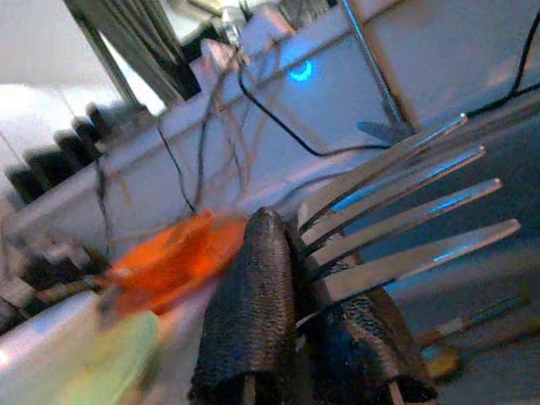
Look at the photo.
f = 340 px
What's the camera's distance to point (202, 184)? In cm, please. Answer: The depth is 61.8 cm.
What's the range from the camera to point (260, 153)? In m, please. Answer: It's roughly 0.587 m from the lens.
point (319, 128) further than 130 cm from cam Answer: No
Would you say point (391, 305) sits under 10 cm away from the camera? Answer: Yes
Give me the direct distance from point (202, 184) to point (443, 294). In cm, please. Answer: Estimated: 42.2 cm.
